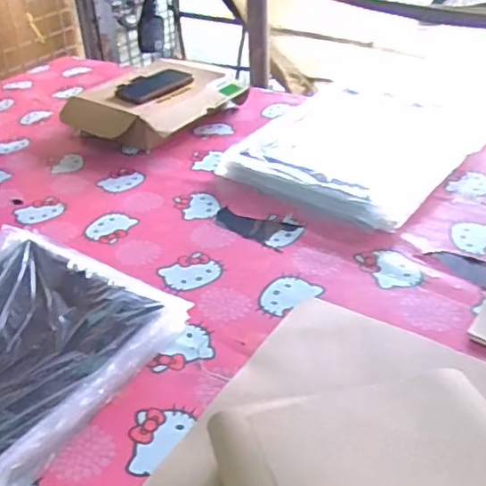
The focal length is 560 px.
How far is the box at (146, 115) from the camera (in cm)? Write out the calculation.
Edges: (60, 118), (247, 87)
Real size ≈ 39.7 cm
Size in pixels = √((247 - 60)² + (118 - 87)²) = 190 px
Depth = focal length × real size / size in pixels = 560 × 39.7 / 190 = 117.0 cm
